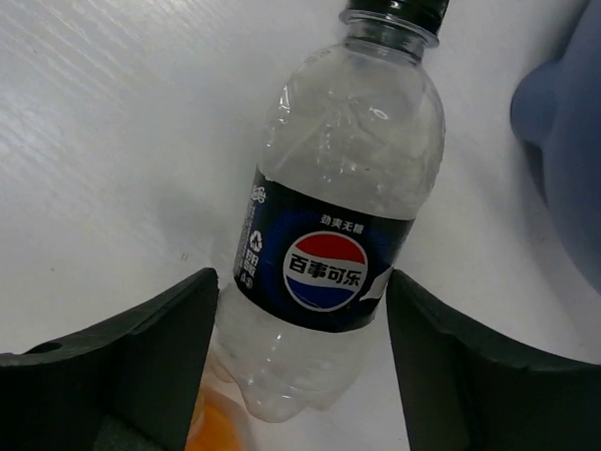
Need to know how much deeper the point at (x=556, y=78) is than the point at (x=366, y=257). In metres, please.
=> 0.030 meters.
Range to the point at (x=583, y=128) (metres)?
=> 0.128 meters.
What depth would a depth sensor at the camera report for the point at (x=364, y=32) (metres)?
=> 0.117 meters.
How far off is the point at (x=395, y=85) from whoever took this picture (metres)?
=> 0.113 meters.
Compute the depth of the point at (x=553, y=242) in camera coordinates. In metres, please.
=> 0.200 meters.
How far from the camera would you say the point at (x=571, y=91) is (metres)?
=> 0.134 meters.
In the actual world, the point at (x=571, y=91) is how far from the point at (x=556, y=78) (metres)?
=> 0.018 meters.
